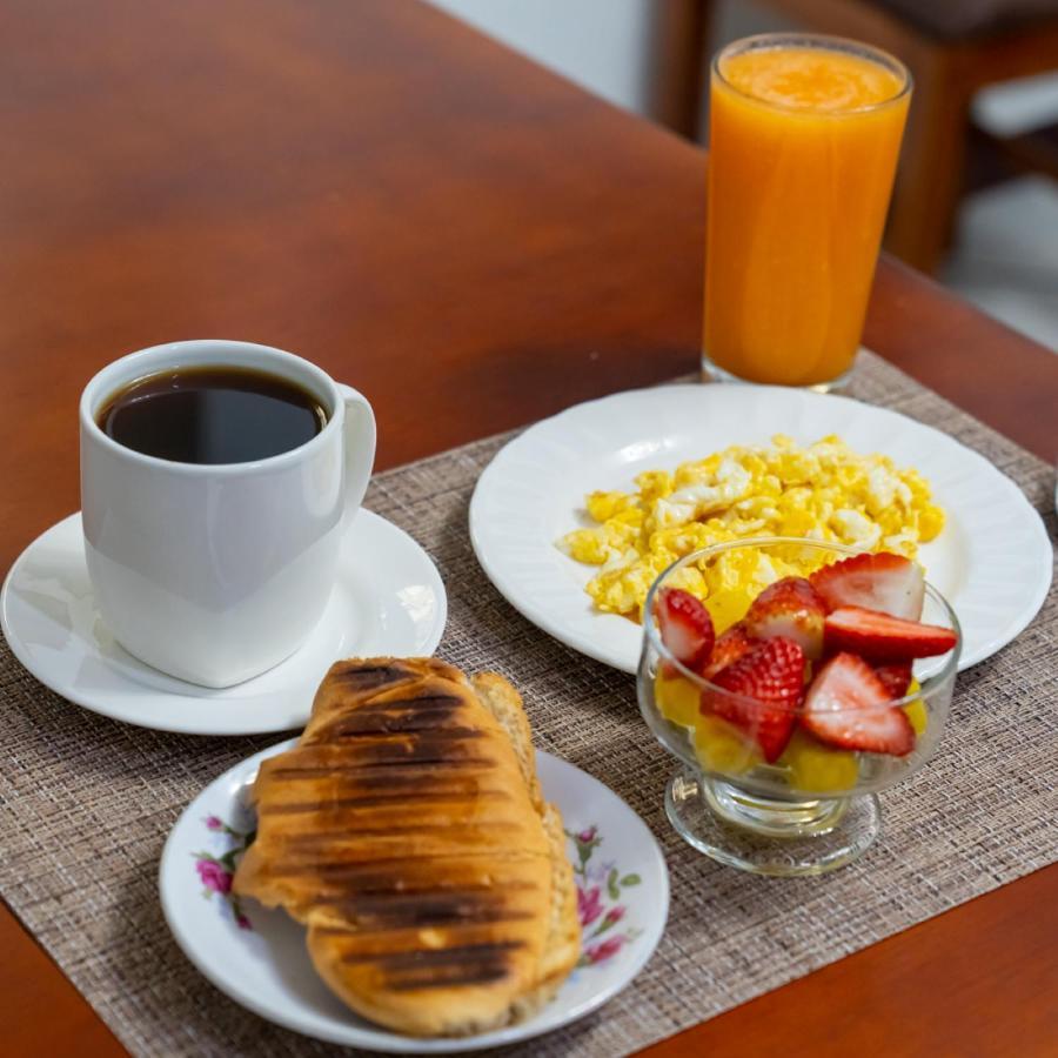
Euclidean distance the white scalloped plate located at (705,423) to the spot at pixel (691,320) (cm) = 13.1
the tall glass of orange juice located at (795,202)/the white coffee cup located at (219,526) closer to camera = white coffee cup
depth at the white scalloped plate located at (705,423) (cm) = 113.1
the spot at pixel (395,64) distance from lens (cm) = 148.2
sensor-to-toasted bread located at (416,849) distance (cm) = 83.1
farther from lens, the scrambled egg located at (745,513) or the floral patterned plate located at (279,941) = scrambled egg
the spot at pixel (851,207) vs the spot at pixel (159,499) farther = spot at pixel (851,207)
